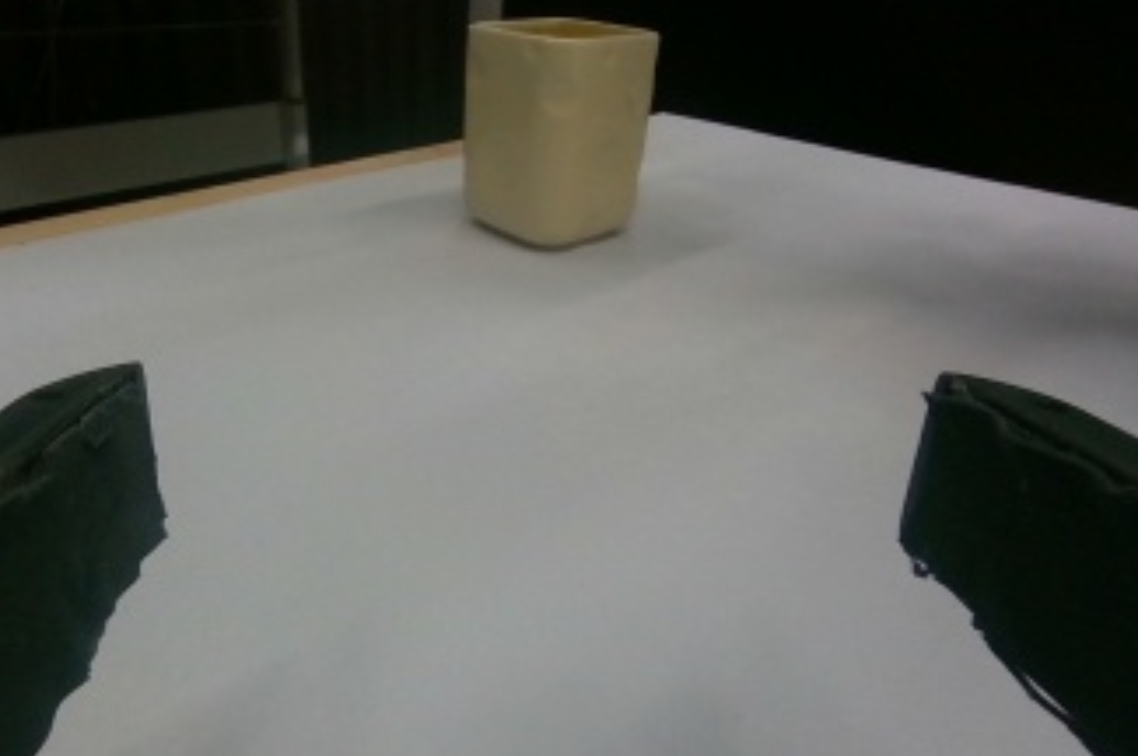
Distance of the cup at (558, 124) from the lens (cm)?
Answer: 38.9
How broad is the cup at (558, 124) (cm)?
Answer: 10.1
